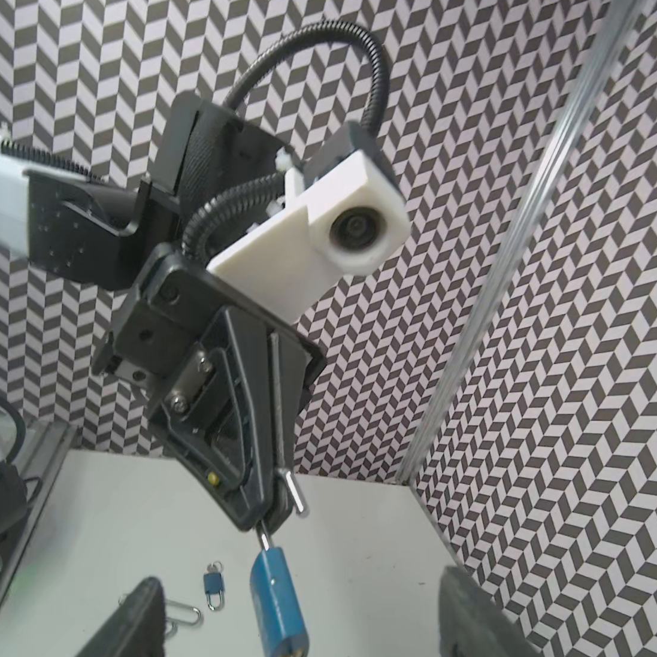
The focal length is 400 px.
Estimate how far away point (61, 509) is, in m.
0.587
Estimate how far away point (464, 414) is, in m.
0.846
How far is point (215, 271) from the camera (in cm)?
18.1
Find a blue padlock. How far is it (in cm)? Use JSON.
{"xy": [273, 589], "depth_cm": 11.1}
